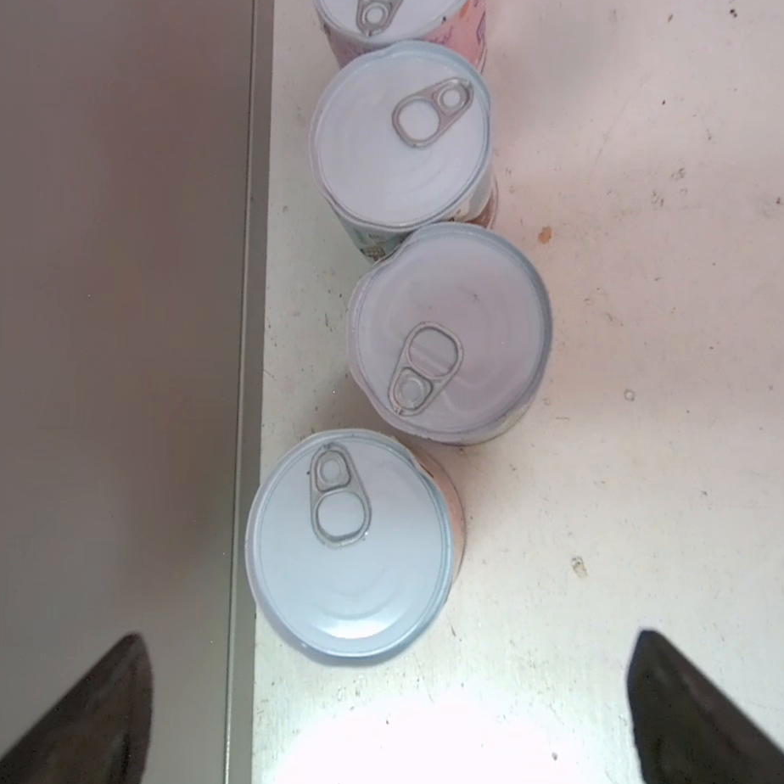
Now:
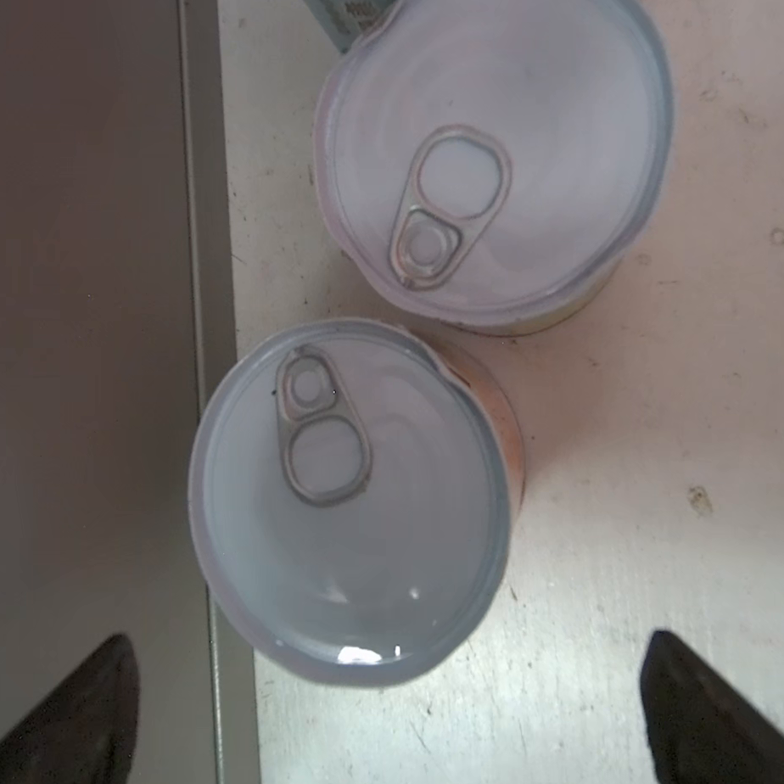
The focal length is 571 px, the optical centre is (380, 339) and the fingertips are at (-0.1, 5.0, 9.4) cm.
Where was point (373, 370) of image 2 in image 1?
[374, 462]
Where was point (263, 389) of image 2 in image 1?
[301, 469]
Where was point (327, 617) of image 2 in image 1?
[333, 621]
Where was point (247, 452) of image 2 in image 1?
[288, 508]
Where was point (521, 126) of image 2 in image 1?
[470, 326]
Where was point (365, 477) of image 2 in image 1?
[364, 530]
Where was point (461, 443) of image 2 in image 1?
[425, 513]
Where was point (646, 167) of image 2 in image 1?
[538, 357]
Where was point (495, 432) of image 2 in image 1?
[446, 507]
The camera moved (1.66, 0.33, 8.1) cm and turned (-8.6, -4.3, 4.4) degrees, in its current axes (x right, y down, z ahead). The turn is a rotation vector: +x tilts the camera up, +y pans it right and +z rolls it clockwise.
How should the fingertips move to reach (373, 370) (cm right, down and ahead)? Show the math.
Match in image 1: (374, 462)
Lens distortion: small
Without the rotation = (374, 462) rotated by (8.6, 4.3, -4.4) degrees = (423, 373)
Disparity in x = 423 - 373 = 50 px
Pixels from centre = 423 - 380 = 43 px
Depth = (focal length * move right - pixels from centre * move ahead) / disparity = (571 * 1.66 - 43 * 8.1) / 50 = (947.86 - 348.3) / 50 = 599.56 / 50 = 12.0 cm
Right of the camera = (x - centre x) * depth / focal length = (373 - 380) * 12.0 / 571 = -0.1 cm
Down from the camera = (y - centre y) * depth / focal length = (370 - 339) * 12.0 / 571 = 0.7 cm
From the fingertips = (right, down, depth) - fingertips = (-0.1, 0.7, 12.0) - (-0.1, 5.0, 9.4) = (0.0, -4.3, 2.6) cm
Is that point where the fingertips would close? no
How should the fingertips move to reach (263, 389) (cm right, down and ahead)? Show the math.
Match in image 1: (301, 469)
Lens distortion: small
Without the rotation = (301, 469) rotated by (8.6, 4.3, -4.4) degrees = (352, 385)
Disparity in x = 352 - 263 = 89 px
Pixels from centre = 352 - 380 = -28 px
Depth = (focal length * move right - pixels from centre * move ahead) / disparity = (571 * 1.66 - (-28) * 8.1) / 89 = (947.86 - (-226.8)) / 89 = 1174.66 / 89 = 13.2 cm
Right of the camera = (x - centre x) * depth / focal length = (263 - 380) * 13.2 / 571 = -2.7 cm
Down from the camera = (y - centre y) * depth / focal length = (389 - 339) * 13.2 / 571 = 1.2 cm
From the fingertips = (right, down, depth) - fingertips = (-2.7, 1.2, 13.2) - (-0.1, 5.0, 9.4) = (-2.6, -3.8, 3.8) cm
Is that point where the fingertips would close? no
